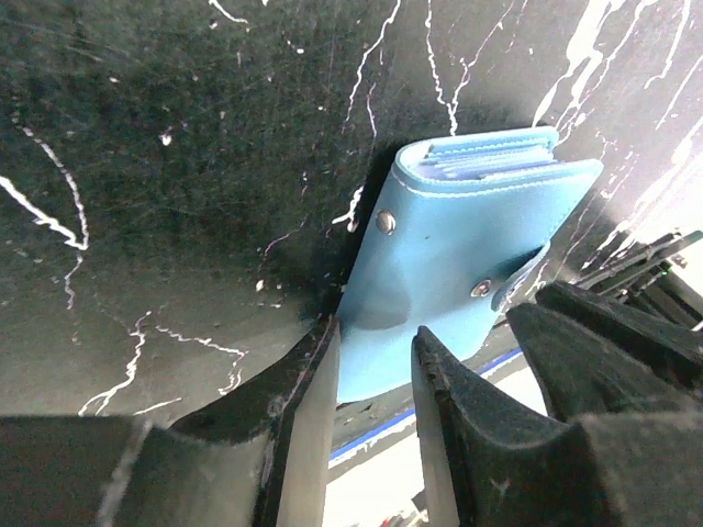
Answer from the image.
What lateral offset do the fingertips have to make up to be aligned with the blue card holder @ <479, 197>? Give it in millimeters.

I'd say 28 millimeters to the right.

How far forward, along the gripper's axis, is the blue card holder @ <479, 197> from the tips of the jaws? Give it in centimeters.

1.0 centimeters from the fingertips.

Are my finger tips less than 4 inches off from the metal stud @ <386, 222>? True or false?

True

